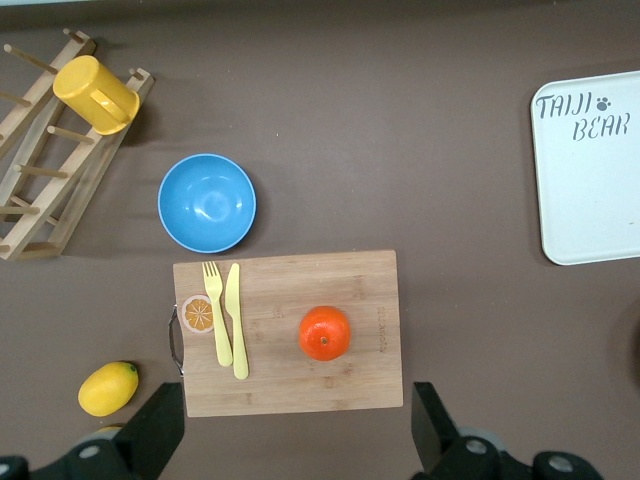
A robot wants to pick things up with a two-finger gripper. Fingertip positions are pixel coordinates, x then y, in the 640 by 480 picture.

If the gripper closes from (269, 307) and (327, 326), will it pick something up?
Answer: No

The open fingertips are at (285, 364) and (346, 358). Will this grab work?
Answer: No

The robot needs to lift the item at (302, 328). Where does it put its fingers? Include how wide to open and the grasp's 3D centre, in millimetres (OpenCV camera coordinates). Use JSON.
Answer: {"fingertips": [[293, 331], [355, 332]], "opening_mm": 88, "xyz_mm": [2, 123, 546]}

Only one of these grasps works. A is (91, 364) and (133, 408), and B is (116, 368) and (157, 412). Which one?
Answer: A

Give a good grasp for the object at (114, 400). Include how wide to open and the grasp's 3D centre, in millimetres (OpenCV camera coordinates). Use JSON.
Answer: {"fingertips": [[94, 364], [130, 409]], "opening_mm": 85, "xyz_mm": [-310, 209, 565]}

